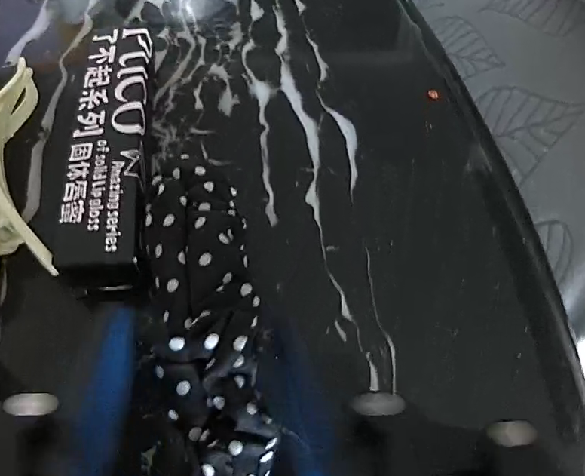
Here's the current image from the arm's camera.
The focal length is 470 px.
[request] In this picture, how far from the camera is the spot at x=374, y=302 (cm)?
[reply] 13.9 cm.
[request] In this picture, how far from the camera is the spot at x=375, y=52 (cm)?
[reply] 20.0 cm.
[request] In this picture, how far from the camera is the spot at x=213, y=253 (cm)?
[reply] 12.2 cm.
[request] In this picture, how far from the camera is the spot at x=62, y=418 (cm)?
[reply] 11.3 cm.
